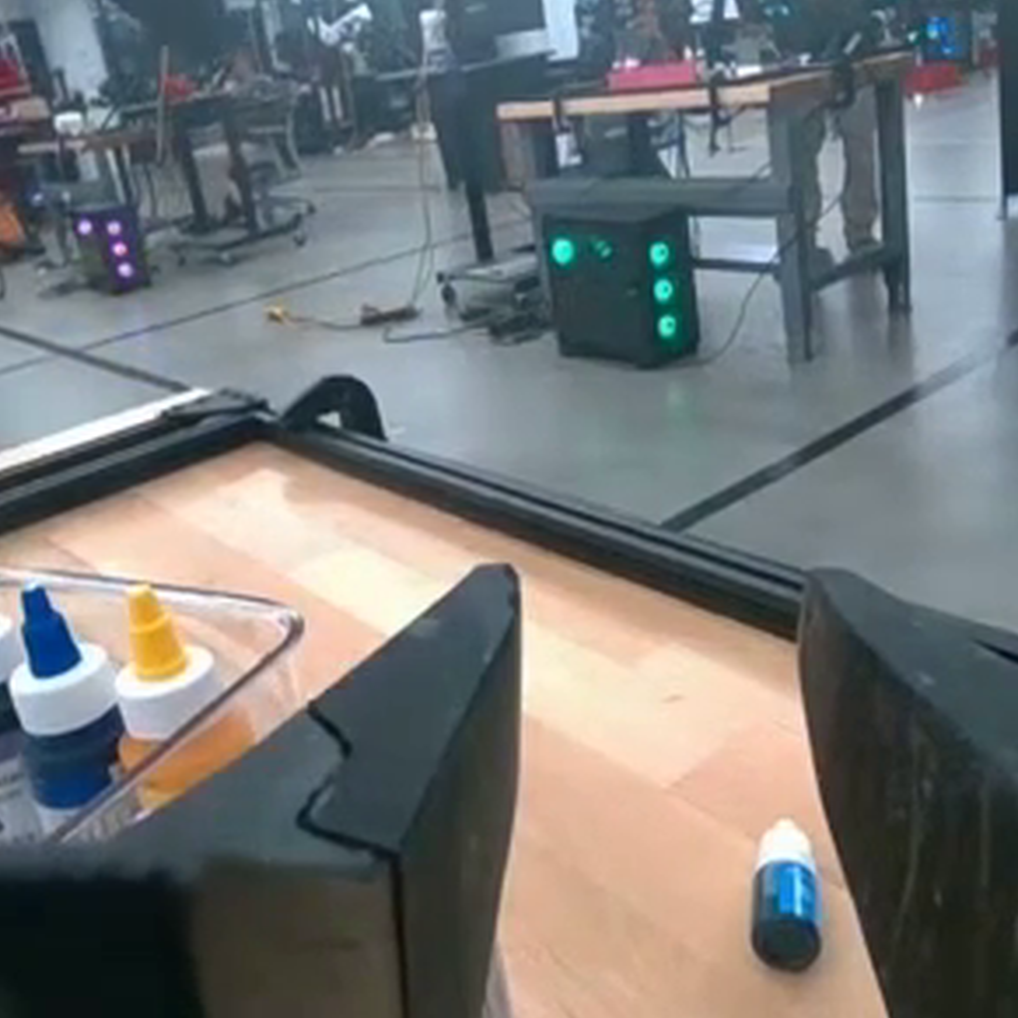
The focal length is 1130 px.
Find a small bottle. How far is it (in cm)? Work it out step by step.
Pixel: (785, 890)
Endpoints: (787, 820), (787, 970)
Span in the image = 970 - 820 = 150 px
Physical span: about 4.4 cm
Distance from the camera = focal length * physical span / span in the image = 1130 * 4.4 / 150 = 33.1 cm
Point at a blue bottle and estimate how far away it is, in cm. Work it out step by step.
Pixel: (64, 683)
Endpoints: (18, 715), (118, 701)
Span in the image = sqrt((118 - 18)^2 + (715 - 701)^2) = 101 px
Physical span: about 2.8 cm
Distance from the camera = focal length * physical span / span in the image = 1130 * 2.8 / 101 = 31.3 cm
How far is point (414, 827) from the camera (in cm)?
6.2
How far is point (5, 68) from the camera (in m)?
4.851
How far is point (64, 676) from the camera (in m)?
0.315
